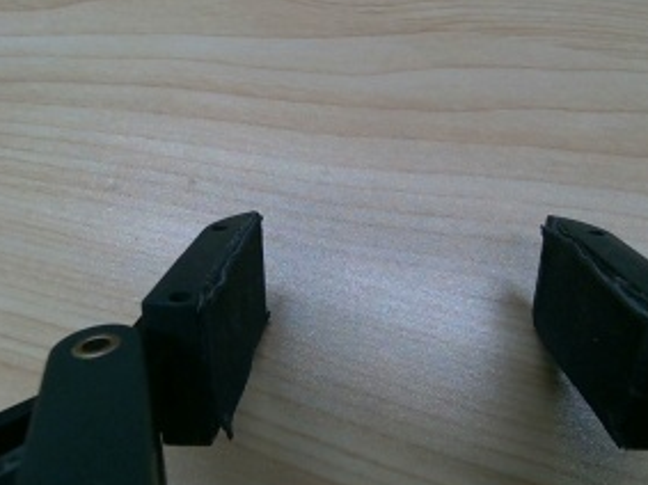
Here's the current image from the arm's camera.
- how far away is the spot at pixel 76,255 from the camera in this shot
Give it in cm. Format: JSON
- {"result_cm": 11.8}
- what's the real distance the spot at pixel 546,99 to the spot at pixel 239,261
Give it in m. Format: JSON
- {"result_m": 0.103}
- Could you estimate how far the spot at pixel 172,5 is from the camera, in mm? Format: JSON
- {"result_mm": 160}
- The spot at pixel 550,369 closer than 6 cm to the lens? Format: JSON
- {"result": false}
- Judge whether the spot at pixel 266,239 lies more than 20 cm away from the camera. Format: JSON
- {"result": false}
